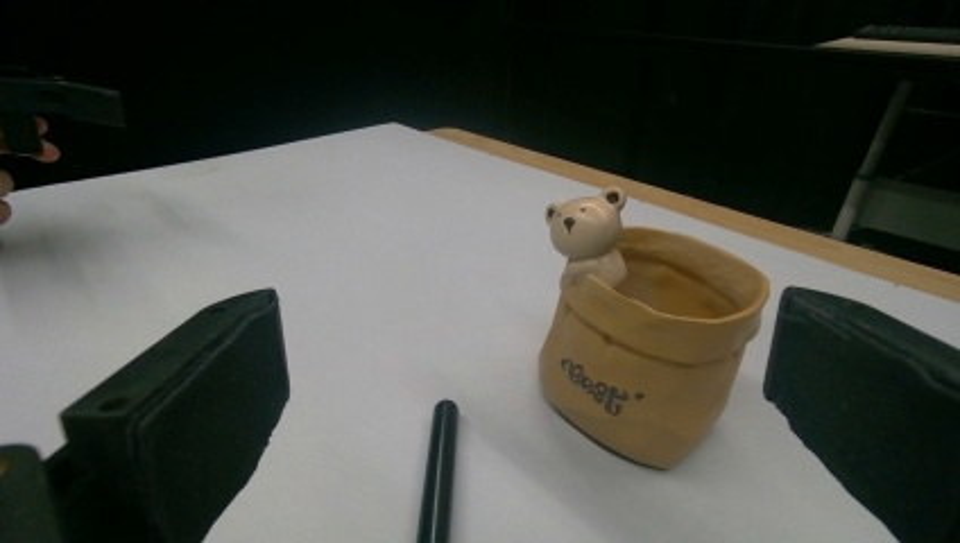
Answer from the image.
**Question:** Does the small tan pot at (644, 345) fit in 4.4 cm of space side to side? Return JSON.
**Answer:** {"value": false}

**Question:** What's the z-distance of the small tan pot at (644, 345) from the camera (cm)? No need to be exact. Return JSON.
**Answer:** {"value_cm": 18}

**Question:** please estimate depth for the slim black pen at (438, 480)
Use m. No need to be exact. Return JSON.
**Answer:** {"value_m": 0.19}

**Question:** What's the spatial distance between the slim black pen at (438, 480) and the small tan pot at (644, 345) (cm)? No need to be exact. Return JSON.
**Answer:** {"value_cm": 9}

